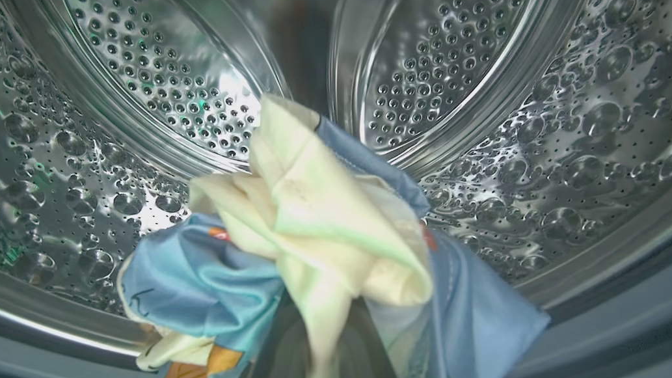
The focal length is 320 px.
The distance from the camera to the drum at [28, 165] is 24.4 centimetres.
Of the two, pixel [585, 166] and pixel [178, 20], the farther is pixel [178, 20].
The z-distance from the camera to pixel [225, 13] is 30.8 centimetres.
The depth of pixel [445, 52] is 35.9 centimetres.
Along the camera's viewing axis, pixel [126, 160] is 33.9 centimetres out.
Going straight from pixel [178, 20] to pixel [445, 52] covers 27.4 centimetres.
